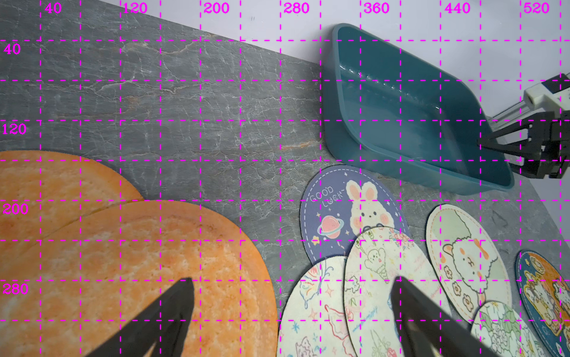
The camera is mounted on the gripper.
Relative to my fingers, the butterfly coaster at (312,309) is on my right.
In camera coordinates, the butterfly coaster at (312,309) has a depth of two hundred seventeen millimetres.
